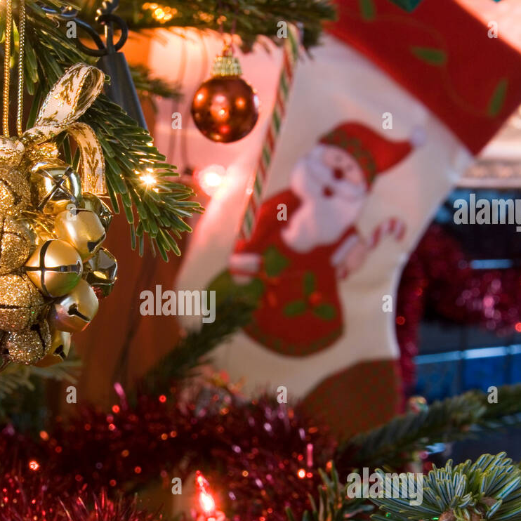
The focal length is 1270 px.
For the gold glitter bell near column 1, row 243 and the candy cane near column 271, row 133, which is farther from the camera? candy cane
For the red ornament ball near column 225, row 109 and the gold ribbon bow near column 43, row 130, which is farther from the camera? red ornament ball
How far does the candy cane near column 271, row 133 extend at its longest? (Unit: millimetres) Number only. 158
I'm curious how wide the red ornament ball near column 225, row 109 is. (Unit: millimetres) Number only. 36
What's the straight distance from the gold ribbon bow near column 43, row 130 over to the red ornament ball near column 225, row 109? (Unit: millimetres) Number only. 218
